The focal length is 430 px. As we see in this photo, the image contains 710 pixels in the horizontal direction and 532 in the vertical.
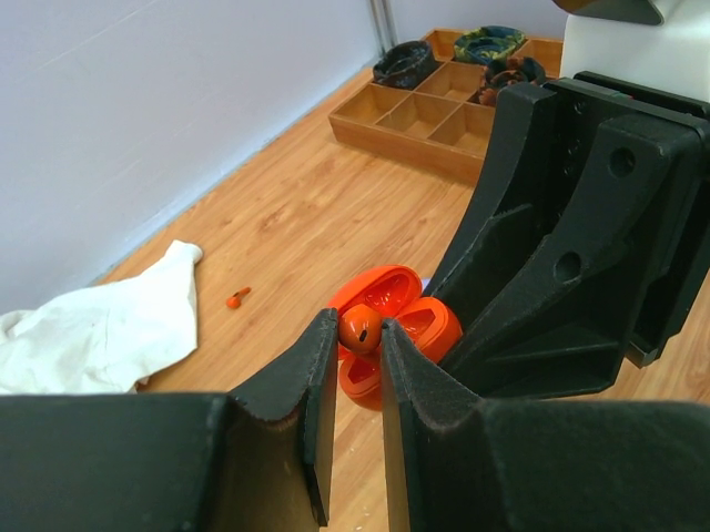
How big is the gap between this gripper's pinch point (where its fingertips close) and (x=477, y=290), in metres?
0.054

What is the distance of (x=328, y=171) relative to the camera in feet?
2.037

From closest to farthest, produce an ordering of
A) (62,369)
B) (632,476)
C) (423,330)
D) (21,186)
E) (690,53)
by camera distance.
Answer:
(632,476) < (690,53) < (423,330) < (62,369) < (21,186)

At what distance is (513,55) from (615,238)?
1.844ft

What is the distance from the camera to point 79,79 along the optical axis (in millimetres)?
519

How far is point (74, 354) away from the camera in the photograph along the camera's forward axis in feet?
1.506

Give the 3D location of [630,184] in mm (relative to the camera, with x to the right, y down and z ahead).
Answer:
(71, -22, 113)

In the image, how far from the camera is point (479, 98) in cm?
54.4

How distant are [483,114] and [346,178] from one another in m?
0.195

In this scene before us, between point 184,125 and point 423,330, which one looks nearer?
point 423,330

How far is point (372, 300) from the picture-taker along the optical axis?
0.159 meters

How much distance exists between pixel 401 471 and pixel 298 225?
1.681 feet

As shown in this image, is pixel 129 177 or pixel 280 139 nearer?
pixel 129 177

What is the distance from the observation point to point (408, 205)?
1.750 feet

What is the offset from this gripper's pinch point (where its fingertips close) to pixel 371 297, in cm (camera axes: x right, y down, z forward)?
(0.4, -0.8, 0.9)

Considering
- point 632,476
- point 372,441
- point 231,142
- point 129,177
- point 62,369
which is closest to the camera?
point 632,476

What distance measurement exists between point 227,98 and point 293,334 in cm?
41.4

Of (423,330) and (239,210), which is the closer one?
(423,330)

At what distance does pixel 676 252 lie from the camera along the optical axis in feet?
0.447

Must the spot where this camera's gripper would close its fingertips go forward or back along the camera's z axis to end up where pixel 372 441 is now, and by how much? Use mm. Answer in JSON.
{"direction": "forward", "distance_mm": 216}

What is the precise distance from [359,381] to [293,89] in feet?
2.271

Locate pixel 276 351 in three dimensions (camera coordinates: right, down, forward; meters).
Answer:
(-0.088, 0.085, 0.448)

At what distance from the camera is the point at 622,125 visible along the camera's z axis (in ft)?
0.377

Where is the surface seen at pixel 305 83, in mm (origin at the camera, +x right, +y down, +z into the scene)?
(-98, -325, 753)

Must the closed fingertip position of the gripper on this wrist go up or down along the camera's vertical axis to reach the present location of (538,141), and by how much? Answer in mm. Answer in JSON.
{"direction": "up", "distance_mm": 63}

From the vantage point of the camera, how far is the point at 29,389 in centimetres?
43.9

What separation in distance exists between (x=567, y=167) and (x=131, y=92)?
592mm
